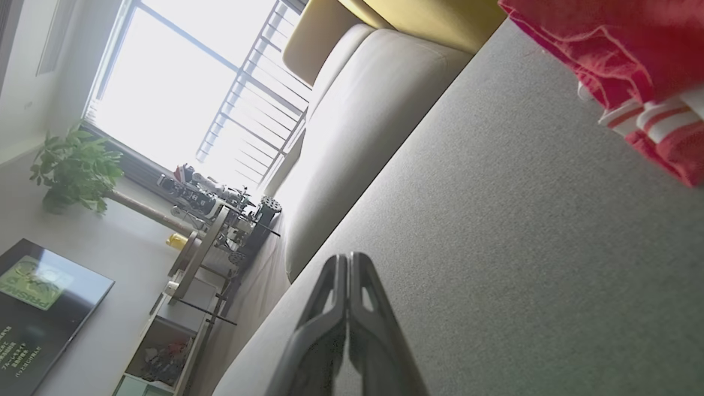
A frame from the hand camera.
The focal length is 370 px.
Seen from the camera, point x=254, y=30 lies at a depth of 382.4 centimeters.
Point x=452, y=222 is at a depth of 26.7 centimeters.
The straight-line distance between point x=453, y=161 and point x=254, y=30 is 402.0 centimeters.
A string stretched from point x=192, y=25 to point x=491, y=158 would measure 424.6 centimeters.
The difference in camera distance, point x=453, y=161 minus point x=491, y=158, is 4.2 centimeters.
